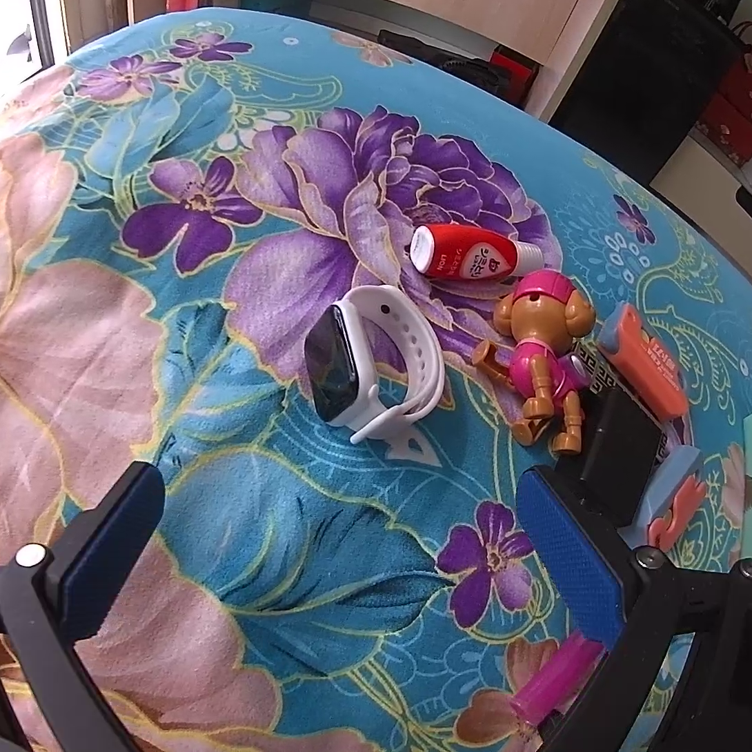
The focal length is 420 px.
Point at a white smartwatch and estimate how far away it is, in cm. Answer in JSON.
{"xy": [338, 351], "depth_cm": 14.1}
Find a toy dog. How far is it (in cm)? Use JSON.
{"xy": [545, 314], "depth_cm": 16.7}
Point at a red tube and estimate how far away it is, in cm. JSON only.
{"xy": [441, 249], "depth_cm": 18.4}
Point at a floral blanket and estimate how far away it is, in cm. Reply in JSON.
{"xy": [93, 286], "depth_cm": 15.9}
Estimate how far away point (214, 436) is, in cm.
14.2
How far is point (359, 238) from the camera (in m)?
0.200
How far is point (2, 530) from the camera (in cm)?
10.8
